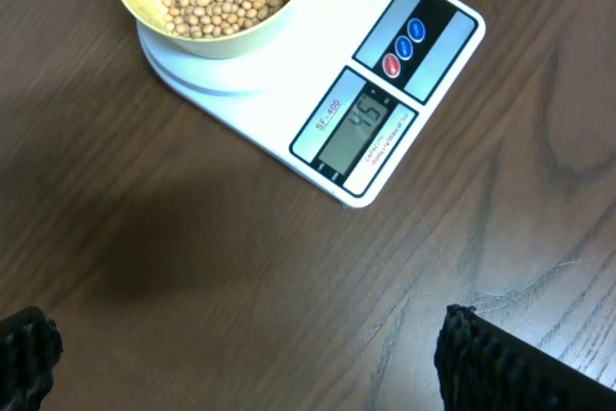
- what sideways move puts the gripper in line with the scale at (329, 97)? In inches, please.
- Right by 2.0 in
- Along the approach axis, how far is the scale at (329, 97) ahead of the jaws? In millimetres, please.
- Approximately 188 mm
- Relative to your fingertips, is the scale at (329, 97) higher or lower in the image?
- Higher
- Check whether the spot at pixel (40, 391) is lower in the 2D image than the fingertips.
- Yes
